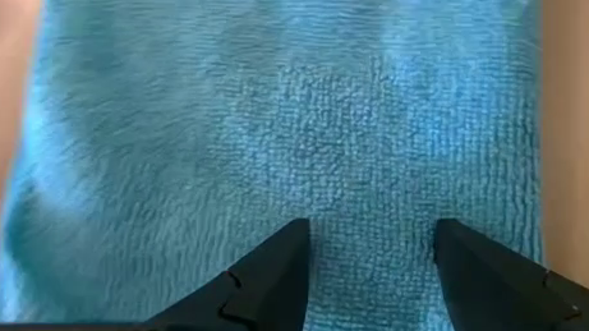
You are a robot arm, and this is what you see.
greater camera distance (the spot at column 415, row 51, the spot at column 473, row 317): spot at column 415, row 51
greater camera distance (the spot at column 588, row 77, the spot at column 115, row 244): spot at column 115, row 244
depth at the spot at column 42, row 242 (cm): 12.9
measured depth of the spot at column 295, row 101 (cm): 12.5
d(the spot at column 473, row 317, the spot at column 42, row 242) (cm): 12.0
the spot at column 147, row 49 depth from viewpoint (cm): 13.8
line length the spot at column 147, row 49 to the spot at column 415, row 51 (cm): 8.4
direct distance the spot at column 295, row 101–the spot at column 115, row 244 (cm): 6.8
